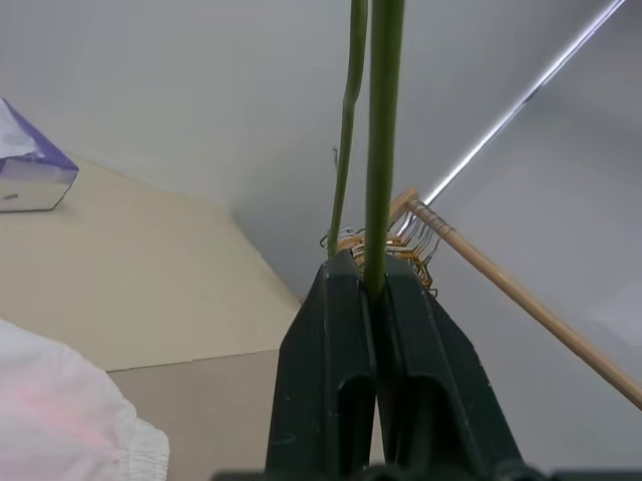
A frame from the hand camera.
measured distance the spot at (541, 322) to the spot at (388, 308) (mm) = 732
the spot at (423, 224) range from camera (mm) = 808
the spot at (529, 310) depth (from camera) (mm) = 700
deeper object, the spot at (18, 370) vs the spot at (541, 322) = spot at (541, 322)
